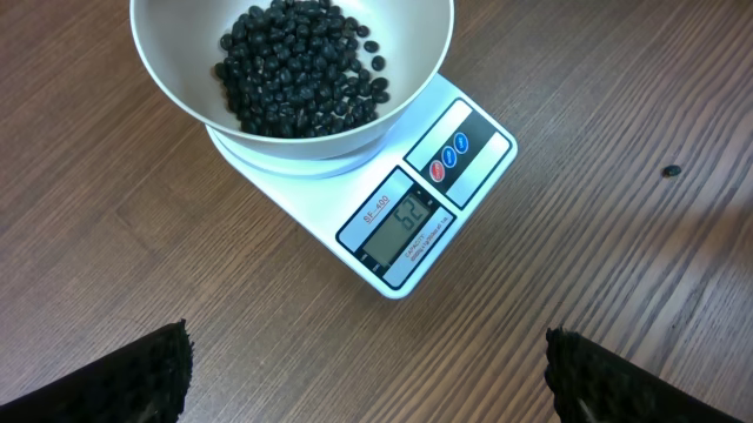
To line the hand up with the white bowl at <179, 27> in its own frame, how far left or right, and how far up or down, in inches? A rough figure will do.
4 inches left, 3 inches up
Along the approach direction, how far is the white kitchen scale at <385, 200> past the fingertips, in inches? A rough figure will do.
7 inches
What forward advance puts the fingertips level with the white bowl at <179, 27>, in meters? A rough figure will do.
0.17 meters
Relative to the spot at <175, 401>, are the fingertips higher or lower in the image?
higher
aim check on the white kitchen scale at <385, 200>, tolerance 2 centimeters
no
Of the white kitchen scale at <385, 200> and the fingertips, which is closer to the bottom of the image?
the fingertips
